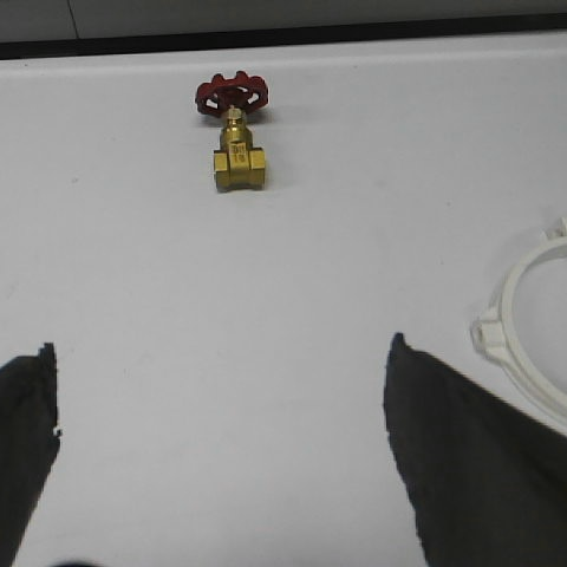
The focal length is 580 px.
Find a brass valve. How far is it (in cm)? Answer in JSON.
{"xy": [229, 99], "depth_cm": 40.1}
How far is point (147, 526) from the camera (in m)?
0.31
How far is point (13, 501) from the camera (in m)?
0.09
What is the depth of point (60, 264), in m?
0.38
